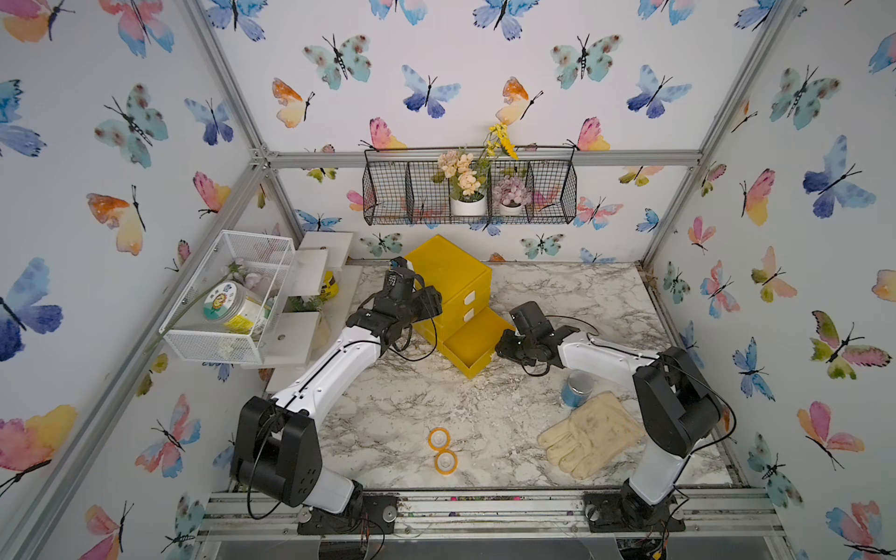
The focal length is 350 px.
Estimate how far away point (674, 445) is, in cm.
48.6
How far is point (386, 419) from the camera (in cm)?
89.3
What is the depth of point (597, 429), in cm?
86.9
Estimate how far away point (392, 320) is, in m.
0.629
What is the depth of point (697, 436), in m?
0.485
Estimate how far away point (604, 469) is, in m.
0.814
